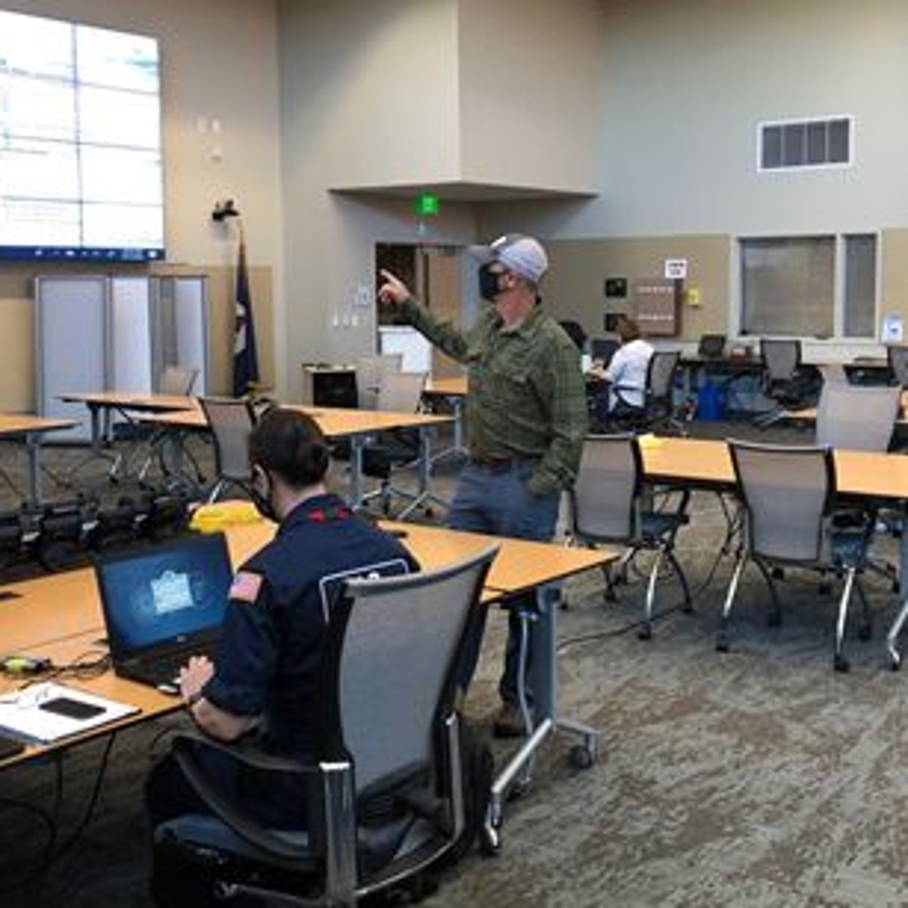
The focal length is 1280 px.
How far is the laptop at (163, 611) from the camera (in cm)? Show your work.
Endpoints: (172, 537), (171, 690)
Actual size ≈ 32.8 cm
Size in the image = √((172 - 171)² + (690 - 537)²) = 153 px
Depth = focal length · actual size / size in the image = 1280 · 32.8 / 153 = 274.4 cm
